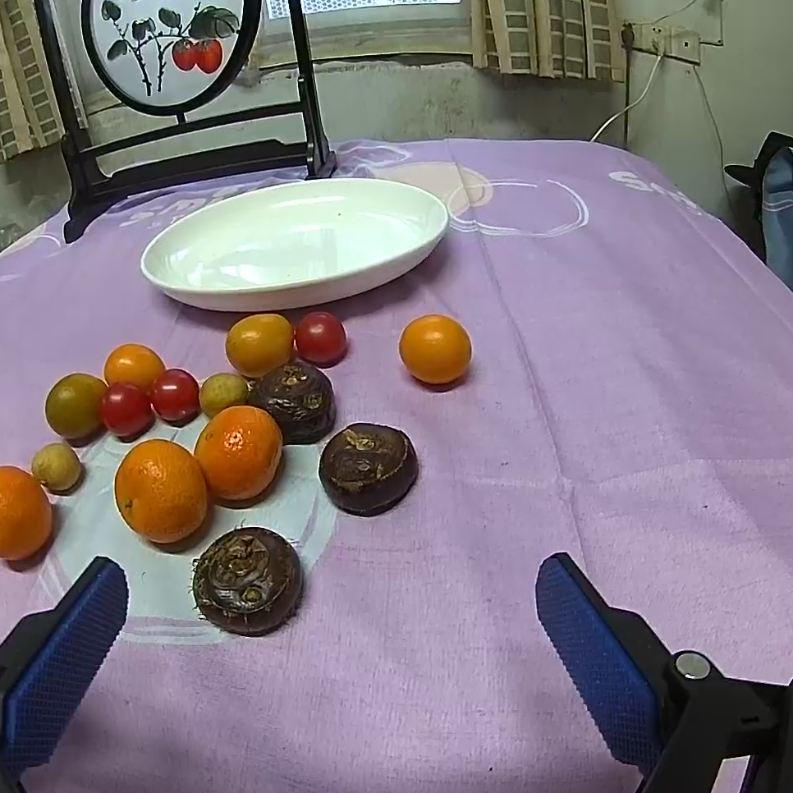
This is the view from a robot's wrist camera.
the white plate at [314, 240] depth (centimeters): 43.2
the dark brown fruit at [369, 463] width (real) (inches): 1.7
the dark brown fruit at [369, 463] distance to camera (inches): 8.2
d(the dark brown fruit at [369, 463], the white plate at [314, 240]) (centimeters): 28.7
